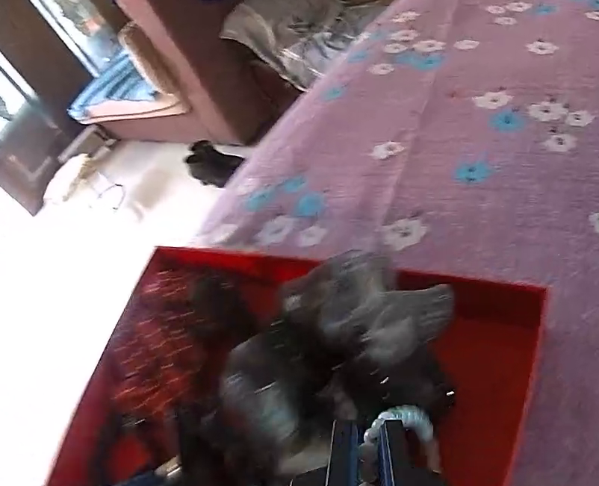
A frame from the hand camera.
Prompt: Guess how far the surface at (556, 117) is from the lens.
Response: 0.264 metres

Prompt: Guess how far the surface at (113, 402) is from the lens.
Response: 0.256 metres

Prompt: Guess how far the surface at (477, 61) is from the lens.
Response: 0.339 metres

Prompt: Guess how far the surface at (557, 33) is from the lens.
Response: 0.324 metres

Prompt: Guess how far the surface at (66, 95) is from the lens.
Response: 3.048 metres

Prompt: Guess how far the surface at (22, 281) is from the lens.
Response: 2.492 metres

